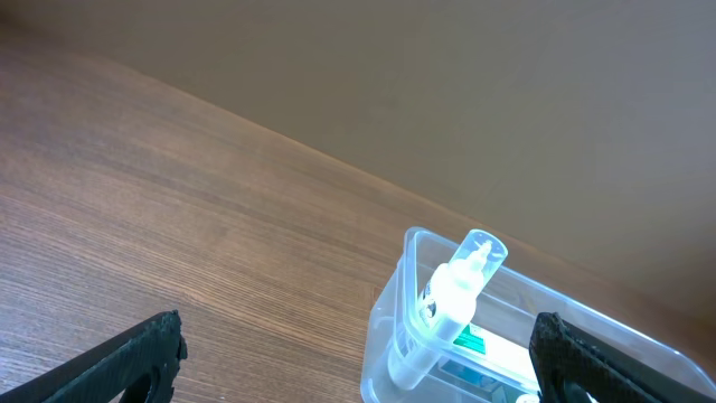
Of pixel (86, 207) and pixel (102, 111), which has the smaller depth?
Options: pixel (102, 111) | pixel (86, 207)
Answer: pixel (86, 207)
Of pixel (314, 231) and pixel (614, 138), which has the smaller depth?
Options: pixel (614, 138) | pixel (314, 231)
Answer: pixel (314, 231)
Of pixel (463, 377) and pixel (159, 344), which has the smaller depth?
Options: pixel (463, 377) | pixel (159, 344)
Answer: pixel (159, 344)
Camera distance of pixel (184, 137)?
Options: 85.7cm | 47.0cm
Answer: 47.0cm
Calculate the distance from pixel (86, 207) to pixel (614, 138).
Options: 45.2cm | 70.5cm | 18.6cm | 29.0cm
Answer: 70.5cm
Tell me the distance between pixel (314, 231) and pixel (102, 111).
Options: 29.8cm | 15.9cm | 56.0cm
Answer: 29.8cm
